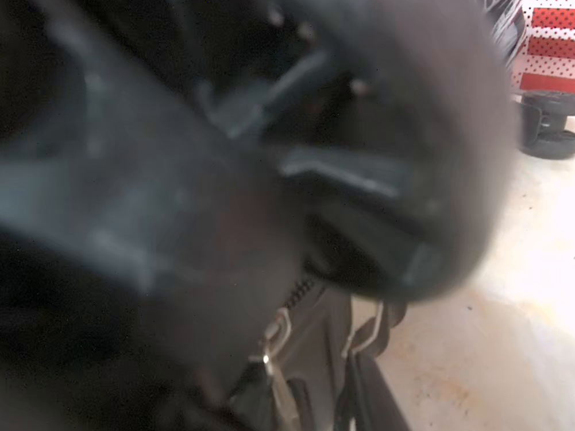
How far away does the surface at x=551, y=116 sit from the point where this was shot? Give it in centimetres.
Somewhere near 34.6 cm.
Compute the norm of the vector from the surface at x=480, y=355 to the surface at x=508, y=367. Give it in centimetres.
~1.4 cm
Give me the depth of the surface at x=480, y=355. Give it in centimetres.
Depth: 21.8 cm.
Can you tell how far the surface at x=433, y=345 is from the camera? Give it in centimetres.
It's 22.7 cm away.
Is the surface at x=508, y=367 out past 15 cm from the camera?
yes
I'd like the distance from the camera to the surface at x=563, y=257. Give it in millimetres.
Around 259 mm.
